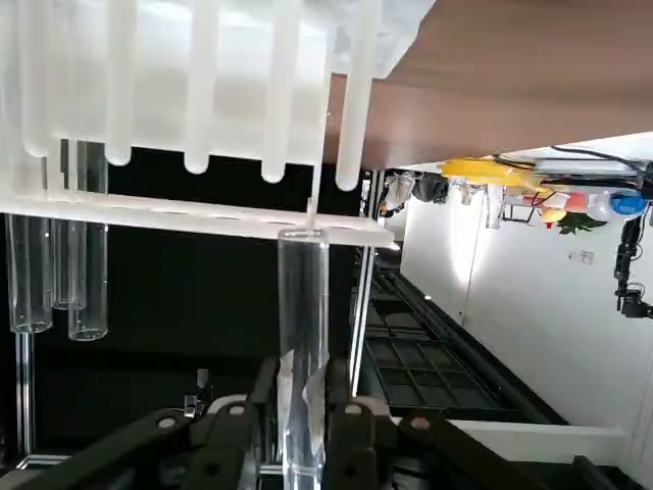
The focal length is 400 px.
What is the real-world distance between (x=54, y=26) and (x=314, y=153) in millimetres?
113

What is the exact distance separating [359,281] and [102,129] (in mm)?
1293

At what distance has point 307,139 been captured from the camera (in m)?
0.180

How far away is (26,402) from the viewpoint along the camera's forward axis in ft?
4.540

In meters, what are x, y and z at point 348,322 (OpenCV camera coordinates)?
(0.074, 0.263, 1.457)

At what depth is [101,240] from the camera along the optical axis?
0.179 meters

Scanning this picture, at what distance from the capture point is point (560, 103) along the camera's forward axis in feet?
0.894

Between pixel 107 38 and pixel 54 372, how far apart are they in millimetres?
1632

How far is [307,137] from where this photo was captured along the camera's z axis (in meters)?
0.180

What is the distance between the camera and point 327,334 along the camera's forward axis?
0.143 m

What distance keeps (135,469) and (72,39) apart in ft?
0.546

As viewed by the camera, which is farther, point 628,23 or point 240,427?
point 628,23

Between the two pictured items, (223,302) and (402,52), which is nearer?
(402,52)

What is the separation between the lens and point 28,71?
0.139m

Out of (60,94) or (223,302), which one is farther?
(223,302)

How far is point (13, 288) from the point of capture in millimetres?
172

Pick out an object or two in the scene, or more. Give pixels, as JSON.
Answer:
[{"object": "clear test tube", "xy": [303, 337]}]

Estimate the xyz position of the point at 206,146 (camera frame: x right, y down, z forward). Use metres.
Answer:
(-0.044, -0.038, 0.144)
